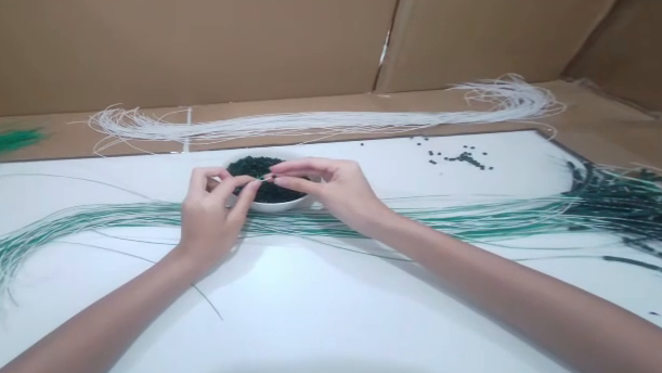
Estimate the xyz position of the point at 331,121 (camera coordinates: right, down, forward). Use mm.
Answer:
(2, -135, 558)

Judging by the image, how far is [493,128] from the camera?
1.954ft

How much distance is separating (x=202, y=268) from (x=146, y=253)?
2.98 inches

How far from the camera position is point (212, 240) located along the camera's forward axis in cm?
30.9

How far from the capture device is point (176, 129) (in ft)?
1.631

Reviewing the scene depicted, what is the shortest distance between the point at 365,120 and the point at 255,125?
17.3cm

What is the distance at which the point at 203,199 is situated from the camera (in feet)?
0.987

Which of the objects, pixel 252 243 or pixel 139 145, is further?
pixel 139 145

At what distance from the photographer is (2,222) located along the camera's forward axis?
326 mm

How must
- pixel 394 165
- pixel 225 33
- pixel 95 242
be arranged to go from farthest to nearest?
pixel 225 33 > pixel 394 165 > pixel 95 242

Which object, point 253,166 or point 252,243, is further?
point 253,166

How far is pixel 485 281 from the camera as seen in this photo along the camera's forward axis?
0.320 meters

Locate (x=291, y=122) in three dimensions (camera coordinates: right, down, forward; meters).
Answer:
(-0.060, -0.135, 0.547)

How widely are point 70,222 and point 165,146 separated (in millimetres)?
192

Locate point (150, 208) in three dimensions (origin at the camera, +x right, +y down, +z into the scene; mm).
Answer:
(-210, 41, 382)

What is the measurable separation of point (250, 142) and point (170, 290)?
0.292 metres

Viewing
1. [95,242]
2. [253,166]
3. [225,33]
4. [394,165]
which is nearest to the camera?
[95,242]

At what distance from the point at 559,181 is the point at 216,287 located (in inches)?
16.71

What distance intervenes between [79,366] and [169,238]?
15.2 cm

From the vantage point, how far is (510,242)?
1.390 ft

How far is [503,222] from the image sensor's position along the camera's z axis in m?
0.438

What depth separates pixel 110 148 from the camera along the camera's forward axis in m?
0.445

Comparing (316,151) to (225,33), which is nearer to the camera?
(316,151)
